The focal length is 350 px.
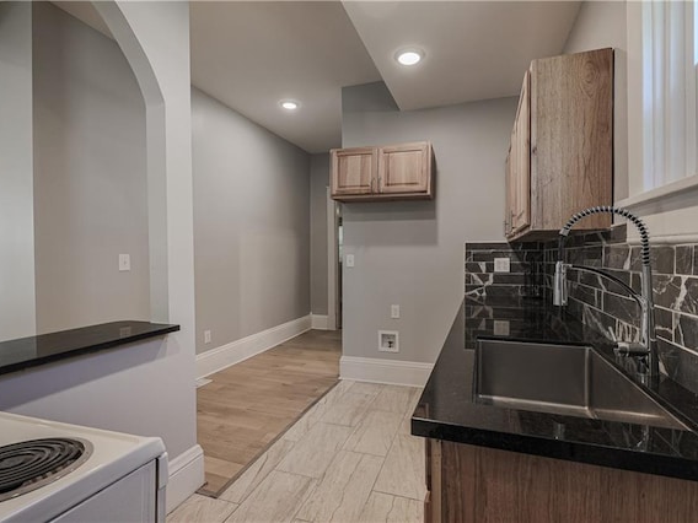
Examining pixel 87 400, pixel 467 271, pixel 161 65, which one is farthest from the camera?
pixel 467 271

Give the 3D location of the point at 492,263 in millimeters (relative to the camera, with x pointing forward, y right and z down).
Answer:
(2938, 1213, 15)

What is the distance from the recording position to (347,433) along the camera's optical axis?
2.31 m

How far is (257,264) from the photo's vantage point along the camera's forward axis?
14.2 feet

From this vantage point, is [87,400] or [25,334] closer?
[87,400]

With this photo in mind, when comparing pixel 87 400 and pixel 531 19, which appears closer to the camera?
pixel 87 400

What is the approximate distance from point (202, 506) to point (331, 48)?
9.74ft

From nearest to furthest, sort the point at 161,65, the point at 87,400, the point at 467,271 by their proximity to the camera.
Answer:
1. the point at 87,400
2. the point at 161,65
3. the point at 467,271

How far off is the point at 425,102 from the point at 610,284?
218 centimetres

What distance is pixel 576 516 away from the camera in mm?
609

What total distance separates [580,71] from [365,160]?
177 cm

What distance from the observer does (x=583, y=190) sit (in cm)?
139

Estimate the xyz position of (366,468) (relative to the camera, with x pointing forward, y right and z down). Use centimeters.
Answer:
(193, 10, 113)

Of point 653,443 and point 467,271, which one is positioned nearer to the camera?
point 653,443

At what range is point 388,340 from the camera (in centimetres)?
323

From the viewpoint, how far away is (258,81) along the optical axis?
322cm

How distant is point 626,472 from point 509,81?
274 centimetres

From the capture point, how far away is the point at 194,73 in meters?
3.07

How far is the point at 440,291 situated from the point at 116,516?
274cm

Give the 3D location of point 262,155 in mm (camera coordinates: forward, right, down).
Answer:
(4394, -1046, -1300)

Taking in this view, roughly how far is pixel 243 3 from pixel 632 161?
2.27 meters

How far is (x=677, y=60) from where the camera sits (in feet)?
3.29

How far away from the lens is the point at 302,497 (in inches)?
67.3
